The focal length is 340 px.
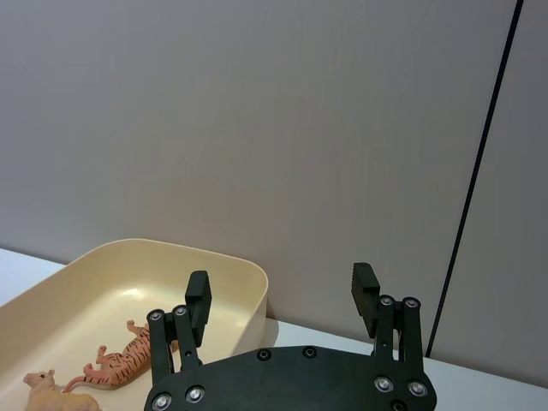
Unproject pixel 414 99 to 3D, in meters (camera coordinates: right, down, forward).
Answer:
(0.118, -0.089, 0.280)

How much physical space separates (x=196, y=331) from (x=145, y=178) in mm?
306

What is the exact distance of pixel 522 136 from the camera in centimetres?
26.5

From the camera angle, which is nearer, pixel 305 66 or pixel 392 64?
pixel 392 64

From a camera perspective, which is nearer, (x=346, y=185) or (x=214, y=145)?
(x=346, y=185)

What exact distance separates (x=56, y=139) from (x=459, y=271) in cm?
50.1

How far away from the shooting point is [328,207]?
0.347 m

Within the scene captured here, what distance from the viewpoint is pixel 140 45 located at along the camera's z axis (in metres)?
0.340

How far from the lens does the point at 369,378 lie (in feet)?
0.352

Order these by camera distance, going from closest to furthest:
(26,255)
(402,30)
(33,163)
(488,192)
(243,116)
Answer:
1. (402,30)
2. (488,192)
3. (243,116)
4. (33,163)
5. (26,255)

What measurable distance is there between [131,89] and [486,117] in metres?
0.345

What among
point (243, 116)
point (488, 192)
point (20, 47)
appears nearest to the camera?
point (488, 192)

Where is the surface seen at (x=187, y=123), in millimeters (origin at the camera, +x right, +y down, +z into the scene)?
(-91, -88, 360)

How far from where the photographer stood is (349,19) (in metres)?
0.272

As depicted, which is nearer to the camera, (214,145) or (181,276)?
(214,145)

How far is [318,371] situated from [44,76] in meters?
0.456

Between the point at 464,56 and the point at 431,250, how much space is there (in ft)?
0.576

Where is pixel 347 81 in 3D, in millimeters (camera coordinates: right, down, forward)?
(64, -108, 291)

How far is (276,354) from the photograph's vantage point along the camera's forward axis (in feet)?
0.389

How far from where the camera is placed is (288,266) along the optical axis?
39.8cm

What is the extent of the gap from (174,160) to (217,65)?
121mm

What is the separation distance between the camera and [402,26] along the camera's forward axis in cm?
26.3

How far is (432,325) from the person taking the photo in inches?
14.35
